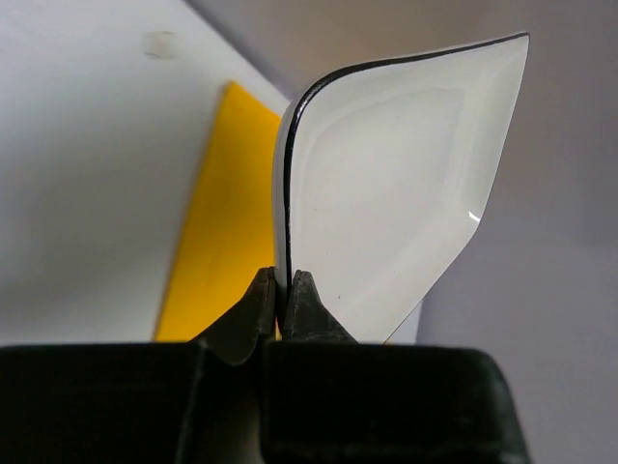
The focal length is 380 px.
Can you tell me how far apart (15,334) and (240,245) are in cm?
21.5

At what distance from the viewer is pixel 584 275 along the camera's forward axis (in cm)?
82.8

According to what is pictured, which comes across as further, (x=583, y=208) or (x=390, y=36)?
(x=583, y=208)

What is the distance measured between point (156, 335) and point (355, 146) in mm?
275

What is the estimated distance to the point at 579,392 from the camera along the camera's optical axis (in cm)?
78.9

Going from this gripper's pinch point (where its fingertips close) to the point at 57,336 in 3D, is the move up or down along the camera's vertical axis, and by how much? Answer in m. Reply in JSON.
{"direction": "down", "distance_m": 0.058}

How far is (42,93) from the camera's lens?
10.09 inches

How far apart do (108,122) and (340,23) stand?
0.709 ft

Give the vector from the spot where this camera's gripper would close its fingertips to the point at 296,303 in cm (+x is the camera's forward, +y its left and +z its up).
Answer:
(-4.4, -0.4, -0.2)

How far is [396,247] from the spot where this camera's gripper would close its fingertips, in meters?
0.125

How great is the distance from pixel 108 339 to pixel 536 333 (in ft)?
2.923

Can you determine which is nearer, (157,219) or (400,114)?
(400,114)

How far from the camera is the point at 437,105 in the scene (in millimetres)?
225

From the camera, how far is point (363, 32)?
0.343 m

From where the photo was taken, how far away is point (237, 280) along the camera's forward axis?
1.377 feet

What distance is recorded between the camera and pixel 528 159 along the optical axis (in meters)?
0.497

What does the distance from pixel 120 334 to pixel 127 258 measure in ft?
0.212

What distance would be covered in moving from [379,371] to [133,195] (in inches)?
12.68

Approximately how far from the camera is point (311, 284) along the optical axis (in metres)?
0.125

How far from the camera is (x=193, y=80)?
0.352 metres

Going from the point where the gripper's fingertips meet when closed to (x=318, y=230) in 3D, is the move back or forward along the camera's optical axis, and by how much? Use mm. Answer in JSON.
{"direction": "forward", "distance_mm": 32}

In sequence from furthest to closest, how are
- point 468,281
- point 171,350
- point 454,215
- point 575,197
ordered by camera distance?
point 468,281, point 575,197, point 454,215, point 171,350

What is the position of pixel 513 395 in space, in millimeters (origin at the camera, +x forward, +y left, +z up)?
(851, -480, -363)

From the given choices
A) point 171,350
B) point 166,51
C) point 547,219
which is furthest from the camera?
point 547,219

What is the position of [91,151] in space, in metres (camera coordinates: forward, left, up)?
(0.285, 0.160, 0.064)

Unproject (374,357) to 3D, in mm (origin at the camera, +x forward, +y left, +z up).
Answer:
(34, -6, -11)

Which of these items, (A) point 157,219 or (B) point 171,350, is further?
(A) point 157,219
